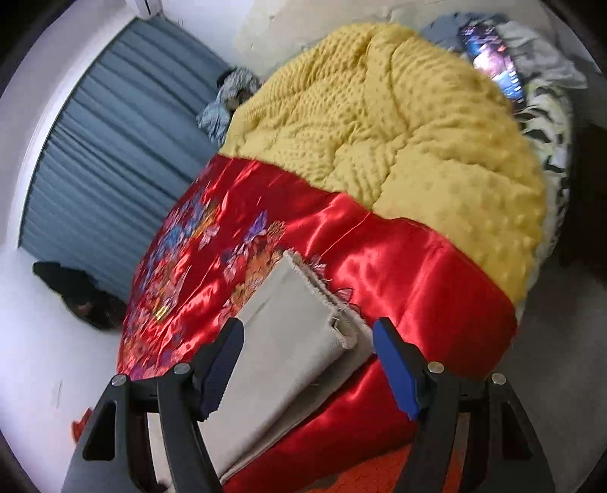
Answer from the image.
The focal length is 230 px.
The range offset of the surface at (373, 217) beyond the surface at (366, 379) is 3.7 inches.
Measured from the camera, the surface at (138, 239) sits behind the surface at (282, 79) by 64.2 inches.
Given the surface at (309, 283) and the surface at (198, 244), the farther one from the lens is the surface at (198, 244).
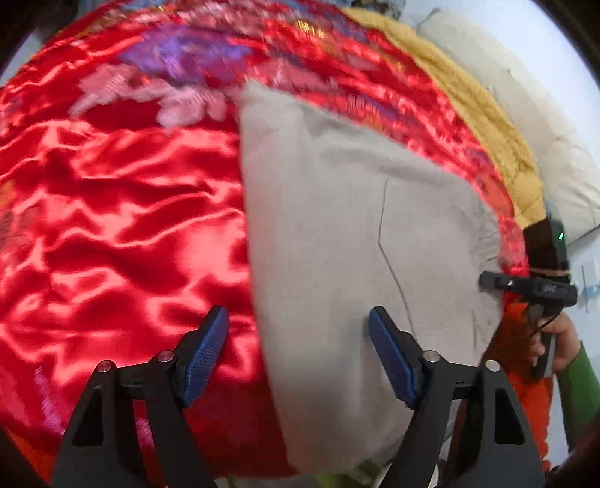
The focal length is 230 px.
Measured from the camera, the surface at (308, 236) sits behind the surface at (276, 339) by 0.8 inches.
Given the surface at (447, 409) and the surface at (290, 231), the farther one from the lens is the surface at (290, 231).
